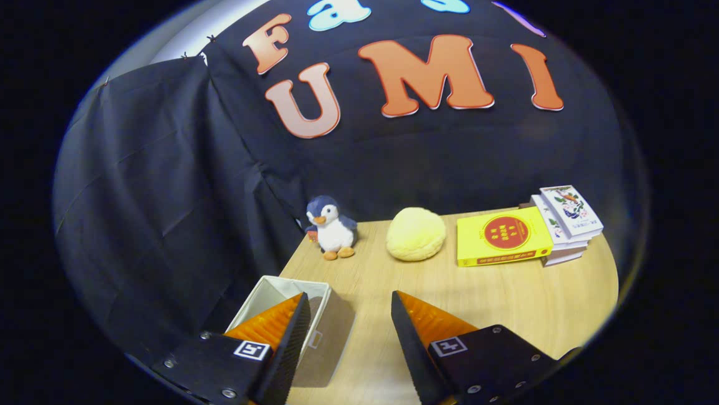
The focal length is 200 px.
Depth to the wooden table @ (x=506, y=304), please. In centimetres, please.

32.0 centimetres.

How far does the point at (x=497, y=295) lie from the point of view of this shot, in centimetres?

35.3 centimetres.

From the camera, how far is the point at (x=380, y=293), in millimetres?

487 millimetres.

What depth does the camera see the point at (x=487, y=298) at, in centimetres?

35.9 centimetres.

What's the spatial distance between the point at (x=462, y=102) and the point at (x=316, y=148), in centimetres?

59.9 centimetres.

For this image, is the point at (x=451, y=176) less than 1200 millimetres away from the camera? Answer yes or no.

Yes.

